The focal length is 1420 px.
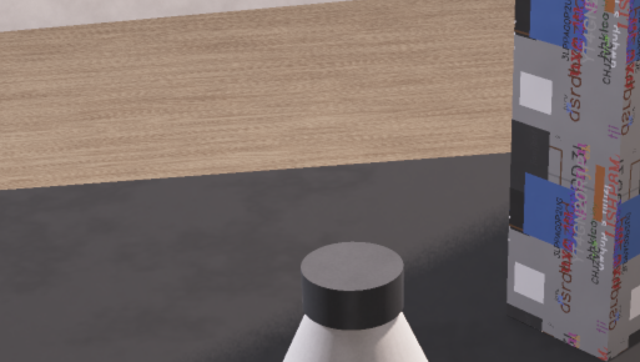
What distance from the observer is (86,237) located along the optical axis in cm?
71.7

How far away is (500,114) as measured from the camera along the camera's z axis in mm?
2672

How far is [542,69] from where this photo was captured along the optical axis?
57.2cm

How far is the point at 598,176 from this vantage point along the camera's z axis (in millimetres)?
567

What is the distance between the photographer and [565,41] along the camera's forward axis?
558 mm

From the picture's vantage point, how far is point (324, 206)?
74.1cm

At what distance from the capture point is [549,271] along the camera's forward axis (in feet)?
1.981

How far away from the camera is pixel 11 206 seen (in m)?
0.753

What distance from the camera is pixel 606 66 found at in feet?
1.792
